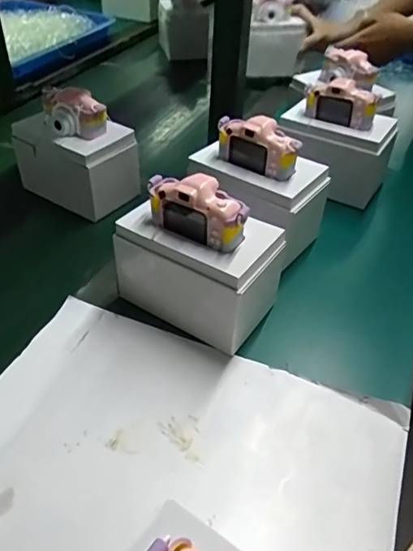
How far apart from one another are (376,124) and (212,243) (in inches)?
15.19

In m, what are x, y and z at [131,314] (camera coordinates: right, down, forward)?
(-0.077, 0.040, 0.511)

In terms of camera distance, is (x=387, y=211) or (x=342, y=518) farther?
(x=387, y=211)

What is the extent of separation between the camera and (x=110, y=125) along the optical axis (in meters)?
0.642

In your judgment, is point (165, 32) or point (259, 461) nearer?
point (259, 461)

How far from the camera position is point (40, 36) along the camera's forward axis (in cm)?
102.7

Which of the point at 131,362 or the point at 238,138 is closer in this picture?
the point at 131,362

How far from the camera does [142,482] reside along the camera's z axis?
0.376 m

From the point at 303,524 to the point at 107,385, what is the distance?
0.201m

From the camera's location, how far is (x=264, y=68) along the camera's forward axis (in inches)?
40.69

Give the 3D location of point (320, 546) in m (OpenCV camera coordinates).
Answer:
(0.082, 0.194, 0.354)

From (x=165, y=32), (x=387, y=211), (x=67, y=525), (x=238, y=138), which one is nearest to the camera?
(x=67, y=525)

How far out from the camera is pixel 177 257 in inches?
17.60

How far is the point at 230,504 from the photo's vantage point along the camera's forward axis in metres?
0.371

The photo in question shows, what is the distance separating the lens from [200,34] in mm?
1104

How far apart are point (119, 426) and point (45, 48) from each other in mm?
883

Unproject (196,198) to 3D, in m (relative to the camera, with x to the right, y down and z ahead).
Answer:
(-0.008, -0.066, 0.431)

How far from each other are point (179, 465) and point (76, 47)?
0.972 meters

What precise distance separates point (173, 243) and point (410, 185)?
53.6 centimetres

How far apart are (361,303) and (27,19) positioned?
35.80 inches

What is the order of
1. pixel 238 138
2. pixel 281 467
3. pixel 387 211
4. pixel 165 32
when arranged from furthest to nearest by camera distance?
pixel 165 32, pixel 387 211, pixel 238 138, pixel 281 467

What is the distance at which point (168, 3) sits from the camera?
1.116m

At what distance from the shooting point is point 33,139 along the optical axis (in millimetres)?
634
